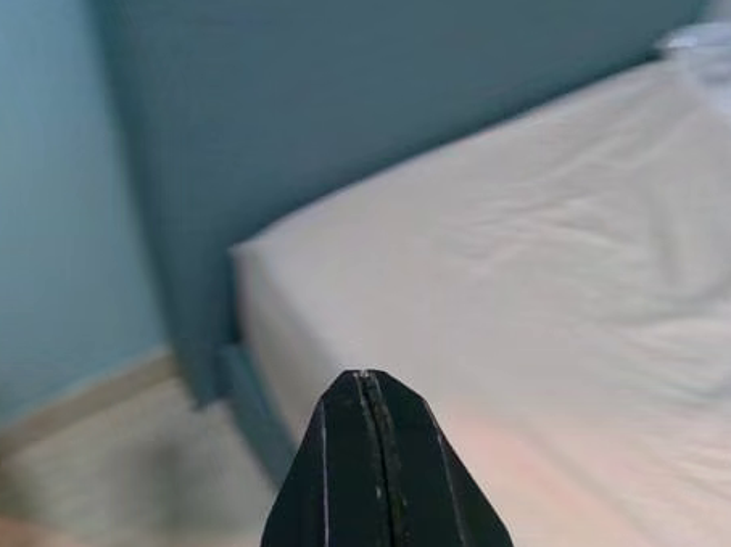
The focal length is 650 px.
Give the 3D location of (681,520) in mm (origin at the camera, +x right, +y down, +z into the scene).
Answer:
(229, 180, 492)

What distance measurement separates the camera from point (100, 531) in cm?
81.1

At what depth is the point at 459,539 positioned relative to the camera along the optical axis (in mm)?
73

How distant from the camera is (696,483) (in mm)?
514

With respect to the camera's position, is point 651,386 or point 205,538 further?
point 205,538

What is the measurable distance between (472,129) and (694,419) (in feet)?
1.45

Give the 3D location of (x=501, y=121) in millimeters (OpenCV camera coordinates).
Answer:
(171, -193, 870)

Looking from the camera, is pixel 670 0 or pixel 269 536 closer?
pixel 269 536

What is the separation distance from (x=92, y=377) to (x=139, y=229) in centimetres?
25.0

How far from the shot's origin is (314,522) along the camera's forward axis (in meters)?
0.07

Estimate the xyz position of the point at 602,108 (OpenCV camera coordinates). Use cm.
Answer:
(30.1, -21.0, 88.1)

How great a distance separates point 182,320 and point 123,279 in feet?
0.34

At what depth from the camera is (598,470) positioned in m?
0.52

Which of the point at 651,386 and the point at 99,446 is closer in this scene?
the point at 651,386

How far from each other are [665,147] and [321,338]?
52.6 cm

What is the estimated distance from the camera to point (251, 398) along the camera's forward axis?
0.77 metres

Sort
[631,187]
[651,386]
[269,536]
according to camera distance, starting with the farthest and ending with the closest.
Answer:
[631,187] → [651,386] → [269,536]

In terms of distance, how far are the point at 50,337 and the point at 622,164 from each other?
0.73 m

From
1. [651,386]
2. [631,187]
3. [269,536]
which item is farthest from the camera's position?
[631,187]

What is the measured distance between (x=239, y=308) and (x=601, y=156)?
469 mm

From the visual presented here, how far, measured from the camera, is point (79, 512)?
821mm

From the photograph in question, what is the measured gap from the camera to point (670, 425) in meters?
0.55

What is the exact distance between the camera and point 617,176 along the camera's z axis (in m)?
0.81
